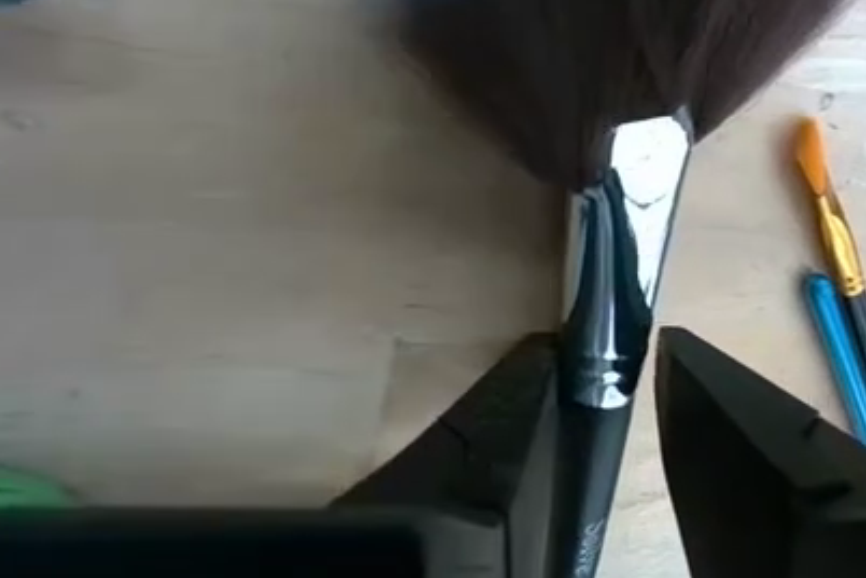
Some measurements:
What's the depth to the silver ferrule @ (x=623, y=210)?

87 millimeters

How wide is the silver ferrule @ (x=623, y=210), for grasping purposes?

13 millimeters

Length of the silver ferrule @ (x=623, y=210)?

39 millimeters

